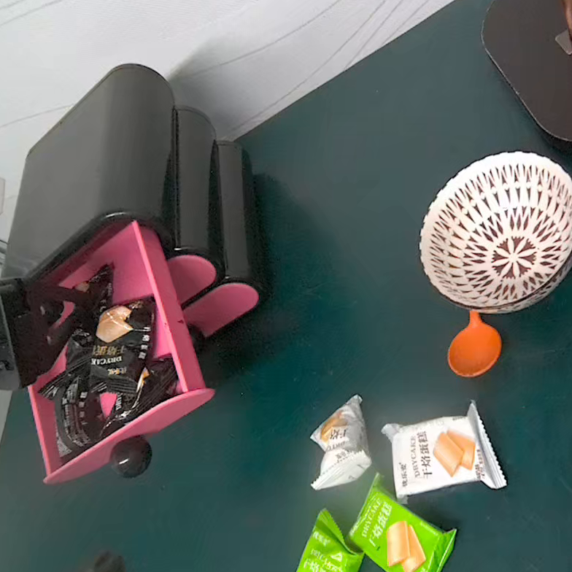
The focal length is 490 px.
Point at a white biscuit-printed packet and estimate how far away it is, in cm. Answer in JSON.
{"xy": [443, 451], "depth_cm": 35.6}
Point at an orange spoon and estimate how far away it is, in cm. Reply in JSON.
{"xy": [476, 345], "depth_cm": 37.7}
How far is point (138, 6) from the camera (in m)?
0.524
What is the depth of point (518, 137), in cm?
43.2
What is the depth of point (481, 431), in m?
0.348
